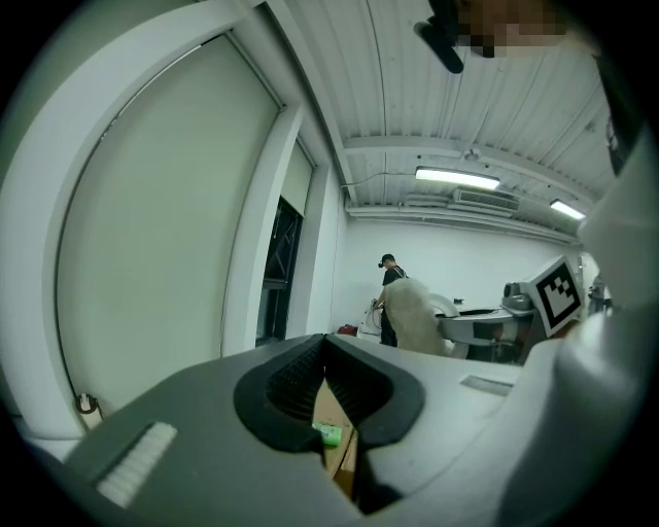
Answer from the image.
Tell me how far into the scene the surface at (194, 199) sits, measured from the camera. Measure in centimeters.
About 57.8 cm from the camera.

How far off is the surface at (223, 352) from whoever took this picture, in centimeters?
The depth is 74.6 cm.

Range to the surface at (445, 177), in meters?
Close to 1.533 m.

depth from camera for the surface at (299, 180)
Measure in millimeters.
Somewhere near 1540 mm.

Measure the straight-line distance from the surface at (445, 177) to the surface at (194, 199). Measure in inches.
Somewhere around 96.6 in.

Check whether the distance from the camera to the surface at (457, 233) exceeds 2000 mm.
yes

